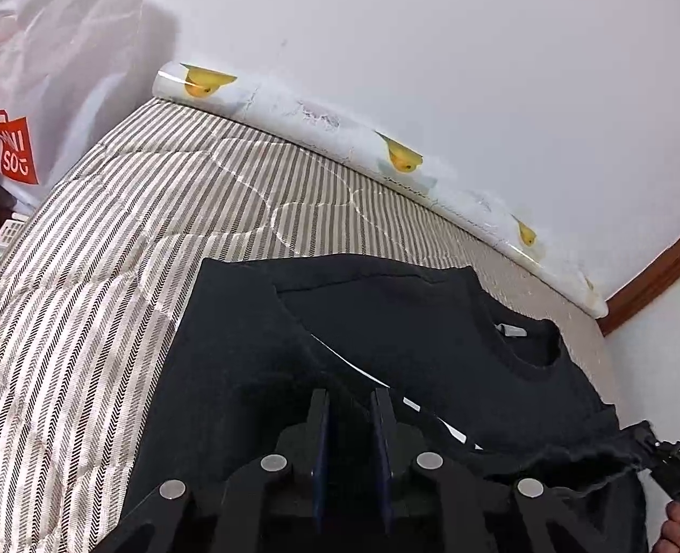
**Judging from the image, how far is the point at x=316, y=239 from the point at x=74, y=365? In mm, please.**
That's roughly 196 millimeters.

**Judging from the image, how far is the point at x=445, y=405 from the point at x=133, y=107? In mm, please.**
That's roughly 441 millimeters.

**Judging from the image, how far is the point at x=405, y=384 from the point at x=90, y=342? In mm, please.**
That's roughly 189 millimeters.

**in the picture how much farther away the point at x=445, y=405 is than the point at x=108, y=347
In mm, please.**
66 millimeters behind.

**Quick one: depth of the point at x=133, y=107? In mm, please.**
I'd estimate 299 millimeters.

**What is the distance between the camera and the point at x=90, y=342? In mm, please.**
Around 134 millimeters.

**Tell me how far into the scene the point at x=405, y=384 sits, measured from the camera. In mm, please.**
Roughly 200 millimeters from the viewpoint.

**Could you check if the point at x=74, y=365 is closer to the camera than 90 millimeters? (yes/no)**
no

